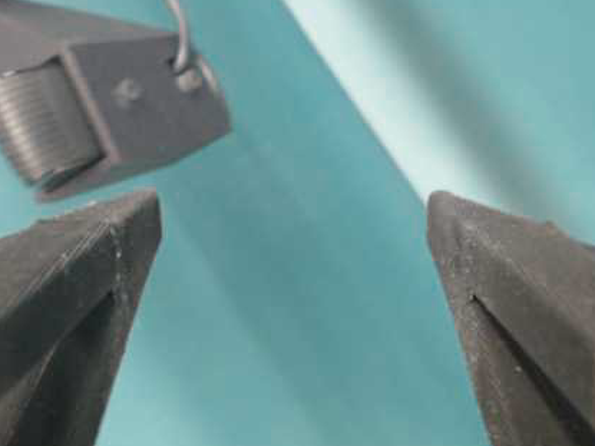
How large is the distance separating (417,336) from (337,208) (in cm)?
8.6

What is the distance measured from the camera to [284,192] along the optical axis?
550 millimetres

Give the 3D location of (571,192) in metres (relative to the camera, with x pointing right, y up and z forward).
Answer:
(0.148, 0.016, 0.501)

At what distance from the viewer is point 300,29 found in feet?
1.867

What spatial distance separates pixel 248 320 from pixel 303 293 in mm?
37

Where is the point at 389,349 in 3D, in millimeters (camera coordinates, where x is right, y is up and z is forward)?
(52, -72, 530)

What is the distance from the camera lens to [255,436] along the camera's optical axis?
0.501m

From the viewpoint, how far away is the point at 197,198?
53.1cm

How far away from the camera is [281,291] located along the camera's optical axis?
53.7cm

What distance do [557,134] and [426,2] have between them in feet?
0.342

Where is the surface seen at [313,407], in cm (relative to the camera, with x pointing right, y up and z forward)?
(0.9, -10.2, 51.5)

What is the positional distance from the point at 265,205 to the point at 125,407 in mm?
144

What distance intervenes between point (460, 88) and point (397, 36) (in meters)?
0.049

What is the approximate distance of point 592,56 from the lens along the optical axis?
0.485m

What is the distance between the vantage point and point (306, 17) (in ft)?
1.856

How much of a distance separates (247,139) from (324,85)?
57 millimetres

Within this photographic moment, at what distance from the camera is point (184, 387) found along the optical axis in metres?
0.493

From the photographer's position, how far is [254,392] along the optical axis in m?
0.508
